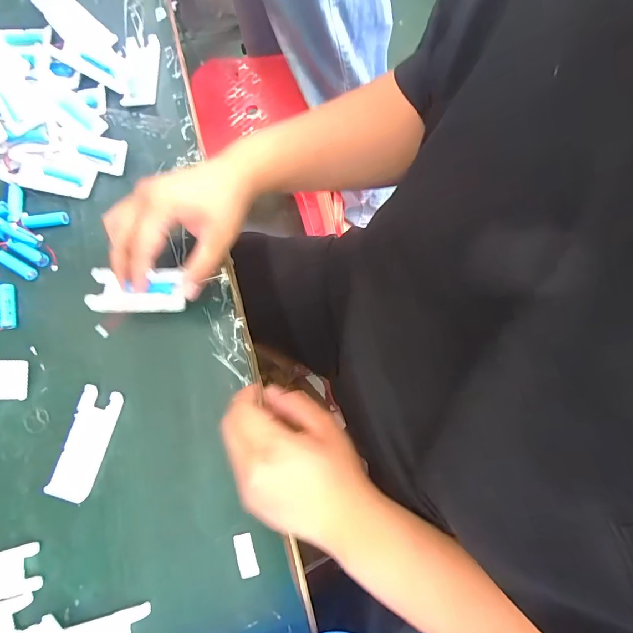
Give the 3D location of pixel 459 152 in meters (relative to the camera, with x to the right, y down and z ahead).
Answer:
(0.093, -0.107, 0.244)

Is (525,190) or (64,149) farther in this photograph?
(64,149)

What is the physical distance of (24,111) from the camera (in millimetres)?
434

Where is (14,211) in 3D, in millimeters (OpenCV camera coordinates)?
(-348, -121, 433)

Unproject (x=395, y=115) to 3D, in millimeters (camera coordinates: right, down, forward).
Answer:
(80, -203, 380)

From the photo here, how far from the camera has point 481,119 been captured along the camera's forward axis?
0.228 meters

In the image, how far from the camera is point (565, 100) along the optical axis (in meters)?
0.187

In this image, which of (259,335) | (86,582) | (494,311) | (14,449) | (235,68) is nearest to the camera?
(494,311)

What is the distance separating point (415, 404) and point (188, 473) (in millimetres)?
223

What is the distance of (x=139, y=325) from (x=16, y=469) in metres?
0.182

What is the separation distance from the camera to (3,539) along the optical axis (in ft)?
1.166

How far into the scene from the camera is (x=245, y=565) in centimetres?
33.9

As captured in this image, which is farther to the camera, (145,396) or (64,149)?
(64,149)

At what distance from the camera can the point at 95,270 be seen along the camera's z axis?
387mm

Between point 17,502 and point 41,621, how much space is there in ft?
0.349

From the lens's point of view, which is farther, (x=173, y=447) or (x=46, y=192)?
(x=46, y=192)

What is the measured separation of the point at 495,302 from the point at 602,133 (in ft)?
0.324

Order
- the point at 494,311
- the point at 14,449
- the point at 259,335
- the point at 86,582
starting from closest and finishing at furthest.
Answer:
the point at 494,311
the point at 86,582
the point at 14,449
the point at 259,335

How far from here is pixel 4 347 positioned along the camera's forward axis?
40.3cm

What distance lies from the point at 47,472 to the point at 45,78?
47.2 centimetres

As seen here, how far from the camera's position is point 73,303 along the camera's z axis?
1.385 ft

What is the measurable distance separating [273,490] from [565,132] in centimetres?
28.6

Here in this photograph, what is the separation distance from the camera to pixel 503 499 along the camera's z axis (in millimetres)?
235
